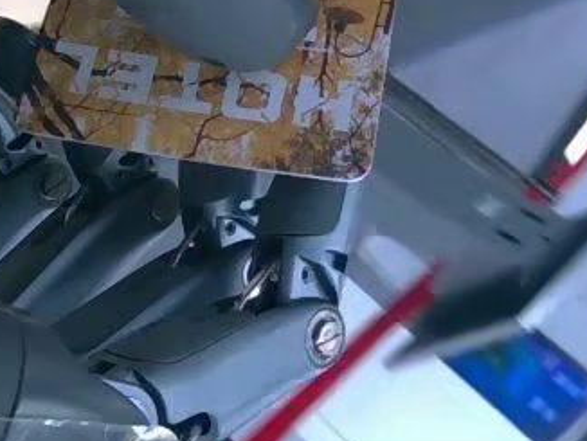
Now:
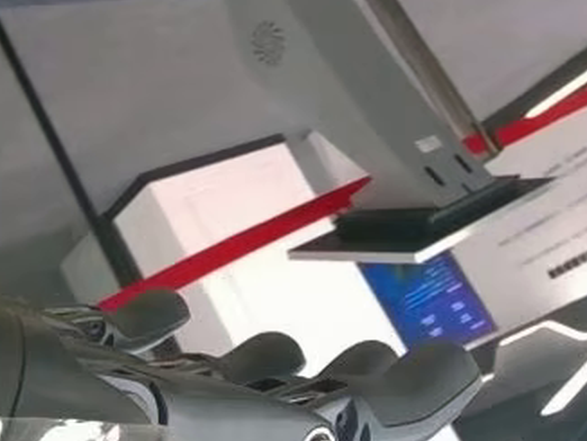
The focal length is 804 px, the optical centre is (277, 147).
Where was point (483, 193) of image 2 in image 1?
[560, 240]
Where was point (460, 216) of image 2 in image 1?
[545, 271]
